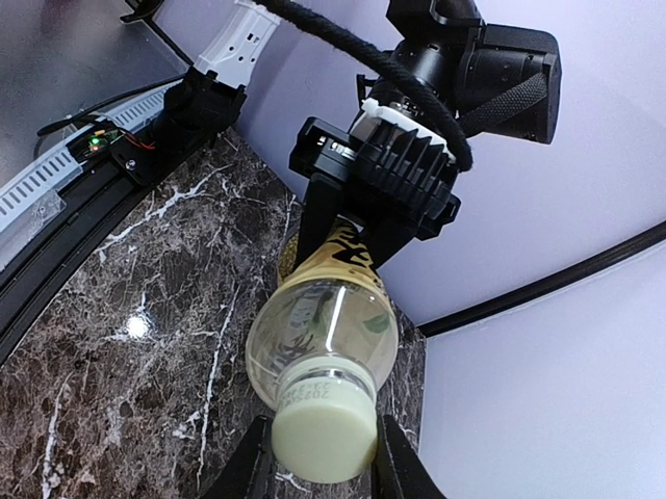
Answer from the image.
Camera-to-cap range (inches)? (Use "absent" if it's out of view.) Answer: Depth: 3.2 inches.
